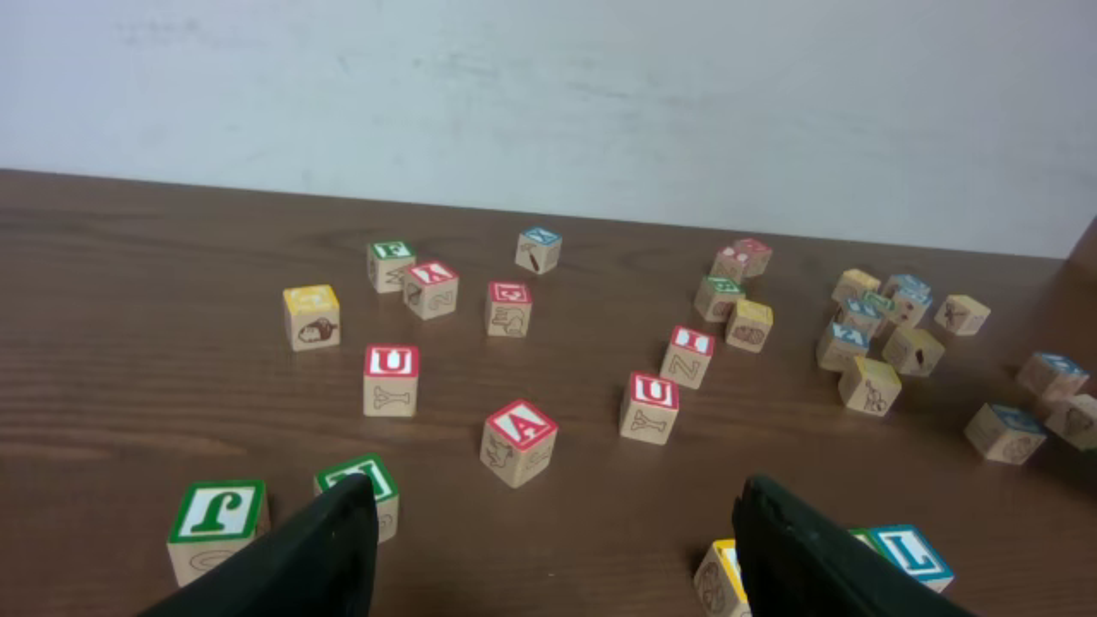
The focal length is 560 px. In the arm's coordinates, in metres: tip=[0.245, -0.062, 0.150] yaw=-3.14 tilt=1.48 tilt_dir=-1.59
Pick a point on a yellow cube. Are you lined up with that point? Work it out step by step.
Yellow cube: at (724, 575)
Going straight down, the gripper lands: below the image
Gap right in the image ≈ 0.106 m
Gap up in the image ≈ 0.086 m
Image right, in the arm's axes = (cos(yaw), sin(yaw)) = (cos(-3.14), sin(-3.14)) = (-1.000, -0.002)
Image up, in the arm's axes = (-sin(yaw), cos(yaw)) = (0.002, -1.000)
Move = gap right × image right + gap up × image up = 0.106 × (-1.000, -0.002) + 0.086 × (0.002, -1.000) = (-0.106, -0.086) m
Target = tip + move = (0.245, -0.062) + (-0.106, -0.086) = (0.139, -0.148) m
Distance to move = √((-0.106)² + (-0.086)²) = 0.136 m
Lined up (within 0.02 m)? 0.136 ≥ 0.02, so no
